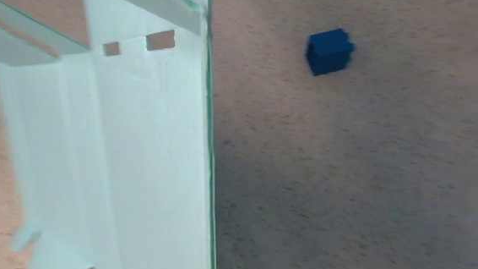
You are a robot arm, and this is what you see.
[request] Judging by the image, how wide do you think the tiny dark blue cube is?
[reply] 49 millimeters
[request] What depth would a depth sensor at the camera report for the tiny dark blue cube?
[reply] 351 millimeters
